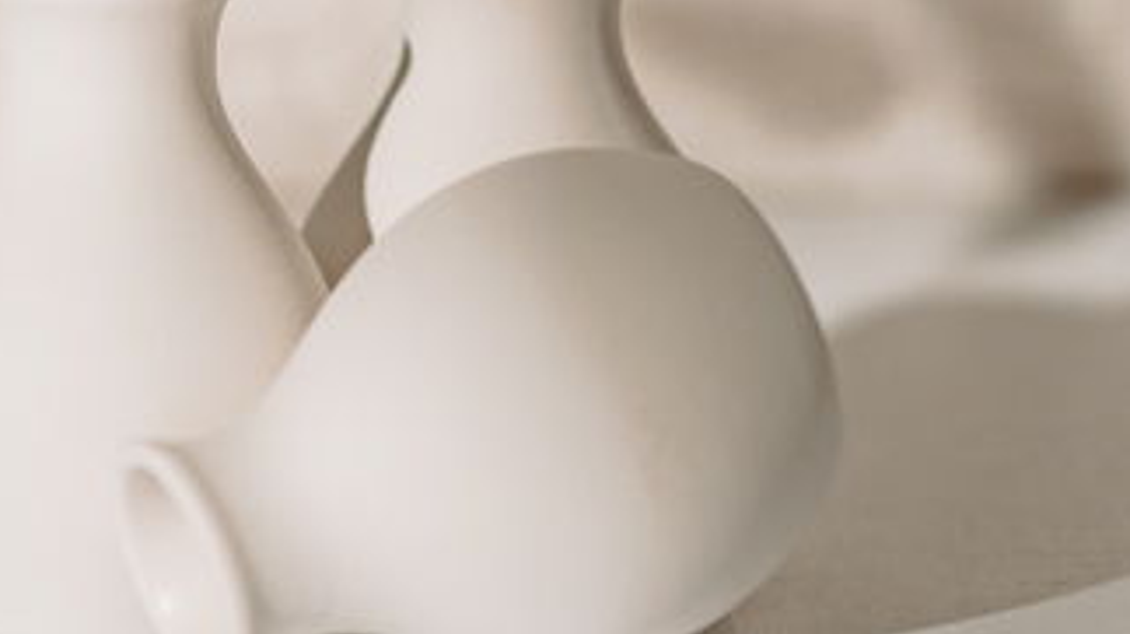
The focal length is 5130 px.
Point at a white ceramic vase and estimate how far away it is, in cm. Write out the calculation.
Location: (505, 436)
Edges: (148, 590), (806, 302)
Size in the image = √((806 − 148)² + (590 − 302)²) = 718 px
True size ≈ 8.8 cm
Distance from the camera = focal length × true size ÷ size in the image = 5130 × 8.8 ÷ 718 = 62.9 cm
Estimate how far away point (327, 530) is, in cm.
62.9
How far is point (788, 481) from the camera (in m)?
0.636
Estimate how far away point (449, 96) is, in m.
0.727
